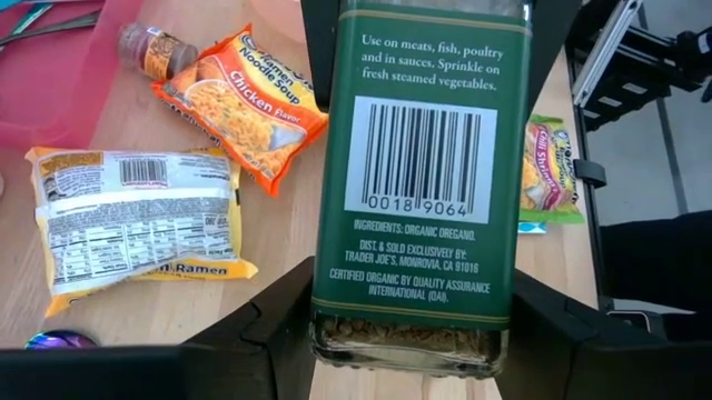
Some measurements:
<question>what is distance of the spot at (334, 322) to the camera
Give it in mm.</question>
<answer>74</answer>
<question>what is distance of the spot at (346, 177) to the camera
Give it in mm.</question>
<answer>72</answer>
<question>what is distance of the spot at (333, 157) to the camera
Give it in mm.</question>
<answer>73</answer>
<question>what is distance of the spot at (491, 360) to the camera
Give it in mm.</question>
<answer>75</answer>
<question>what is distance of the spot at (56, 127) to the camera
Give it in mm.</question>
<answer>240</answer>
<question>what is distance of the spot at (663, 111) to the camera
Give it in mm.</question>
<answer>2121</answer>
